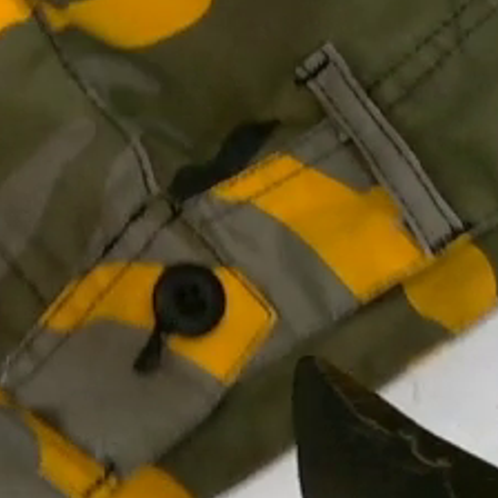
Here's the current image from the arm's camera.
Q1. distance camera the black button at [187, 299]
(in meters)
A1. 0.206 m

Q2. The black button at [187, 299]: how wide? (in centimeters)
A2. 1.7 cm

